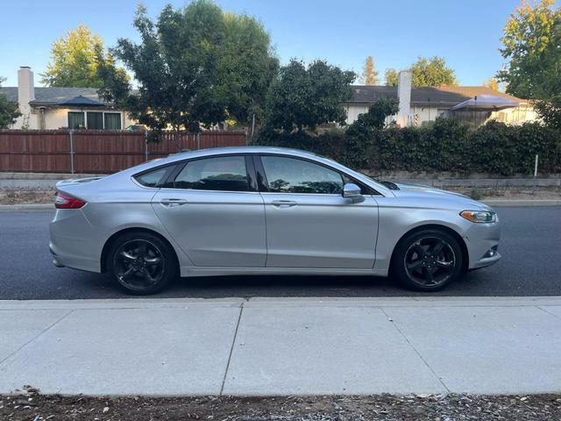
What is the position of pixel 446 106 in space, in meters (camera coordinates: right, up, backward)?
(10.93, 6.84, -32.25)

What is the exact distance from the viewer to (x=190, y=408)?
303cm

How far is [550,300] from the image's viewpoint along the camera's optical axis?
5090 mm

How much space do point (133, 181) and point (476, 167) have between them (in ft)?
50.1

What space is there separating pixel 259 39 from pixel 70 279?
2802 centimetres

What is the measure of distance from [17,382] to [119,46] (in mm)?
14436

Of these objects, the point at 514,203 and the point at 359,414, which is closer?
the point at 359,414

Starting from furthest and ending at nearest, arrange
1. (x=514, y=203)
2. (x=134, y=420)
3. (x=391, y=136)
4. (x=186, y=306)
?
(x=391, y=136) > (x=514, y=203) > (x=186, y=306) > (x=134, y=420)

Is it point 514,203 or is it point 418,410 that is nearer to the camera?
point 418,410

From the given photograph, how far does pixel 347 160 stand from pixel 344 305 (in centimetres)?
1353

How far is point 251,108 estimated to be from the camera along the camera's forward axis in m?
26.5

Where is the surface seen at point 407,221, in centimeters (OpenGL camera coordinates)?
(135, -12, -521)

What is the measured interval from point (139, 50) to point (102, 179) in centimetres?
1168

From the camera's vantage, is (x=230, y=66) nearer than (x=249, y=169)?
No

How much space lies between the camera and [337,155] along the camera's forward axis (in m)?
18.0

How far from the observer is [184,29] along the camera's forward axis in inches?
622

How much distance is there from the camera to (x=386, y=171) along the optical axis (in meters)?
18.0

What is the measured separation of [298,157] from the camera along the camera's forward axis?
5.42m

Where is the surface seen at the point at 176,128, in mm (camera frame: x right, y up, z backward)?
(-3693, 2914, -17422)

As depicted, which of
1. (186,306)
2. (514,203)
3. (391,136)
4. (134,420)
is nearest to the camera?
(134,420)

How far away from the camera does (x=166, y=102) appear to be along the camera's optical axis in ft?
53.2

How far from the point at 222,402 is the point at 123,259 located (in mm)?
2689

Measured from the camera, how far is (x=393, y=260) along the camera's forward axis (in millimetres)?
5395
